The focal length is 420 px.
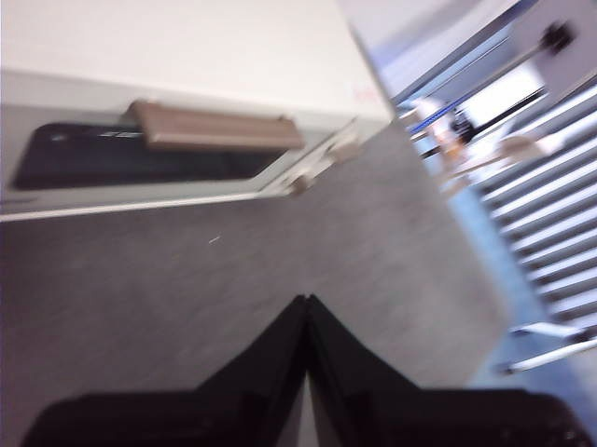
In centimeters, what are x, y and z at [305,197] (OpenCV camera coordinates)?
(0.0, -3.9, 62.5)

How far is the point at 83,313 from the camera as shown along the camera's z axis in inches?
14.08

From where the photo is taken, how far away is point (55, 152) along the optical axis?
0.874 ft

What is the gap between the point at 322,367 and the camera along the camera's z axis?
0.305 ft

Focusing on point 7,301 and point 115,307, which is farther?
point 115,307

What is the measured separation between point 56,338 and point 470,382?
61.9cm

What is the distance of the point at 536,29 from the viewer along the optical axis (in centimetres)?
105.7

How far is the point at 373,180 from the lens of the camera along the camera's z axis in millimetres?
779

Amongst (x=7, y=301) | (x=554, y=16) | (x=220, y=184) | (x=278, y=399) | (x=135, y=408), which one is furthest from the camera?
(x=554, y=16)

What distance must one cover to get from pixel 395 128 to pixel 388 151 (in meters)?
0.100

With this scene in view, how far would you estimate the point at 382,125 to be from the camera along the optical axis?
442 mm

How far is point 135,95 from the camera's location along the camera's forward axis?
0.241 meters

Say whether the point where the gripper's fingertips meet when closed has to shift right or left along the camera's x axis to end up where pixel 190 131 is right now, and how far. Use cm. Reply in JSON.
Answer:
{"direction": "left", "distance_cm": 7.1}

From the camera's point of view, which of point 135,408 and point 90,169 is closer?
point 135,408

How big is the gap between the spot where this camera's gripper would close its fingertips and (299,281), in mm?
420

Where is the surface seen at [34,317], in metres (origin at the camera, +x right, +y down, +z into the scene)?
(-0.212, 0.073, 0.333)

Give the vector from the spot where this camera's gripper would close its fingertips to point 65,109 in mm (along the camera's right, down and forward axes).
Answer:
(-130, -92, 107)

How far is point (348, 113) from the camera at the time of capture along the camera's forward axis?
0.384 metres

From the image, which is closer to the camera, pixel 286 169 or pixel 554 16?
pixel 286 169

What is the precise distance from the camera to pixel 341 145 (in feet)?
1.446

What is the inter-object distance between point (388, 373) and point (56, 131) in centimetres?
24.3

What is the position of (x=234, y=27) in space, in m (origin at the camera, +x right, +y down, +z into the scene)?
(-0.053, -0.147, 0.317)

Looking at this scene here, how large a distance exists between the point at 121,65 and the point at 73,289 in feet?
0.704

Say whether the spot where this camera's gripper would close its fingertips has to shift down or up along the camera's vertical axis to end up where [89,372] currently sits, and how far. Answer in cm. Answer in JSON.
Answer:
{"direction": "down", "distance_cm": 8.9}

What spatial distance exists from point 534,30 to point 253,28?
1.011 meters

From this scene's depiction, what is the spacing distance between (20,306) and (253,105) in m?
0.238

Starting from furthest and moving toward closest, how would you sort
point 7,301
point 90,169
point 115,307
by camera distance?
point 115,307 > point 7,301 > point 90,169
